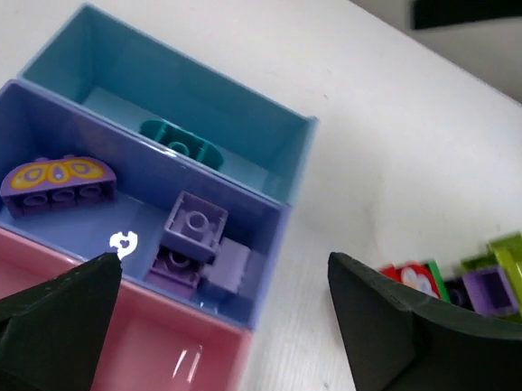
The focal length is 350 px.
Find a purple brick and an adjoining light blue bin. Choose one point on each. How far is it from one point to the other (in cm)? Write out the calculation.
Purple brick: pixel (195, 221), depth ≈ 21.8 cm
Adjoining light blue bin: pixel (125, 77), depth ≈ 25.5 cm
Gap in the image plane ≈ 11.8 cm
Depth gap = 25.5 − 21.8 = 3.7 cm
Distance = √(gap in the image plane² + depth gap²) = √(11.8² + 3.7²) = 12.4 cm
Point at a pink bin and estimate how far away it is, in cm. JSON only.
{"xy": [172, 363], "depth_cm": 22.0}
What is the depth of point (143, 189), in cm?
23.4
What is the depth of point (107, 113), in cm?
26.7
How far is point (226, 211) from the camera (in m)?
0.222
